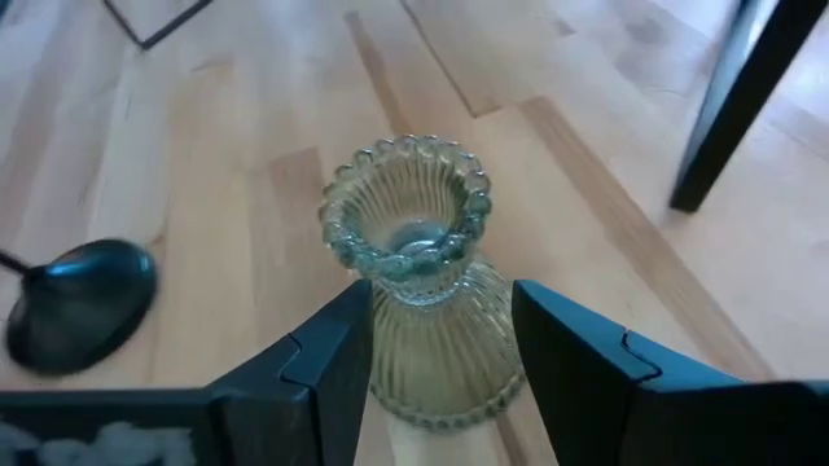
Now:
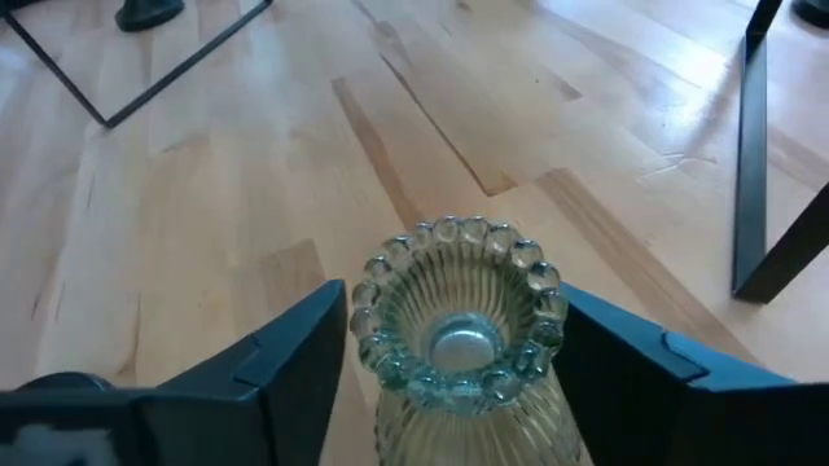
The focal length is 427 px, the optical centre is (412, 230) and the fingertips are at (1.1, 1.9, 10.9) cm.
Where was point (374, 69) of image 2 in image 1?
[386, 3]
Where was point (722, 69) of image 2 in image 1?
[719, 12]
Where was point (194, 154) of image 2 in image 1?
[219, 75]
